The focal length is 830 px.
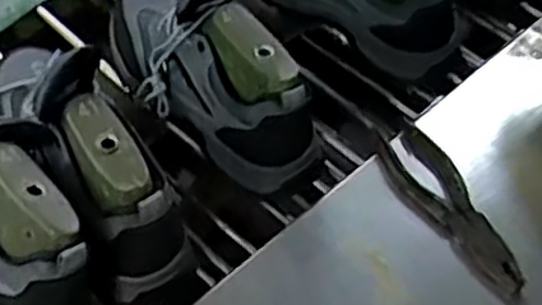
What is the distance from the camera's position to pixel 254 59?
0.69 meters

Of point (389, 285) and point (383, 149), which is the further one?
point (383, 149)

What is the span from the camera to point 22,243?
0.60 m

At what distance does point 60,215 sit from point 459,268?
0.32 meters

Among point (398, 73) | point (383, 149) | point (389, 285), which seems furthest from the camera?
point (398, 73)

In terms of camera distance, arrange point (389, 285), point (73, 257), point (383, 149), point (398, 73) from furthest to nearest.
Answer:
1. point (398, 73)
2. point (383, 149)
3. point (389, 285)
4. point (73, 257)

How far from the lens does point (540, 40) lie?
2.829 feet

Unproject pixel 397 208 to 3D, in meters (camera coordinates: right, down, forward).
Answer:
(0.109, 0.049, 0.718)

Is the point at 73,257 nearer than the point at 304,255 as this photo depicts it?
Yes

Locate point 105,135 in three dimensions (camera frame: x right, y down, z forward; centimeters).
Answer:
(-12.6, -1.3, 63.4)

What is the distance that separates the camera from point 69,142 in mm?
656

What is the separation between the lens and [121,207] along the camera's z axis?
61.3 centimetres

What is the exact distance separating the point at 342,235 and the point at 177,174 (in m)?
0.65

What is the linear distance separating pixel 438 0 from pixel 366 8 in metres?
0.08

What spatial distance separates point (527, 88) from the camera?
852mm

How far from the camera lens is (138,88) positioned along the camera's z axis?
80.7 cm

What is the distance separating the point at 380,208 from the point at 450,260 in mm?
76

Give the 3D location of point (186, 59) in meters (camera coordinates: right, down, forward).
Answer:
(-0.076, -0.085, 0.754)

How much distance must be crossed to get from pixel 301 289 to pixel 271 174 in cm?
12.6

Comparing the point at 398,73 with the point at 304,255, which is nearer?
the point at 304,255

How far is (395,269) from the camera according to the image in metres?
0.68

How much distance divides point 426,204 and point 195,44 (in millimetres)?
248

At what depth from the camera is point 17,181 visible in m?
0.61
